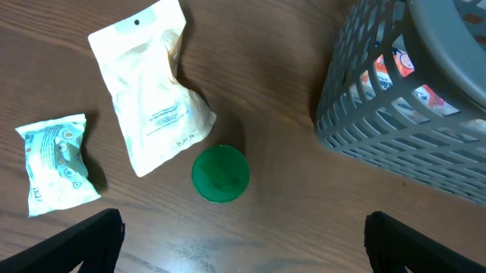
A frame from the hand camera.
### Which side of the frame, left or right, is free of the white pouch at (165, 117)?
right

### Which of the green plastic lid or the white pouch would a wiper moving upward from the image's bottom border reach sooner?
the green plastic lid

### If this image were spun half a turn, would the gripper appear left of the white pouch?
yes

